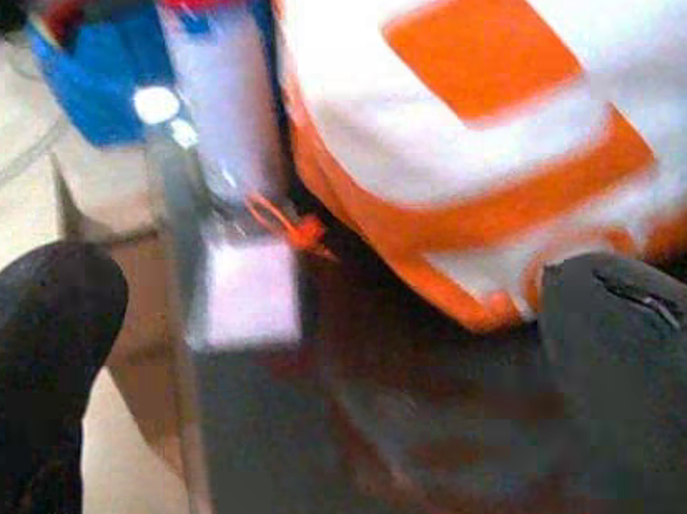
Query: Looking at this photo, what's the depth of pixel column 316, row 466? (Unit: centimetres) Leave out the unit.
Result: 34.1
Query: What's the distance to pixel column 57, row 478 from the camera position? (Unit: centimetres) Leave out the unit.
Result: 7.6
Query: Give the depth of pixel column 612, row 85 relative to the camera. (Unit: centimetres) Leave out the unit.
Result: 29.2
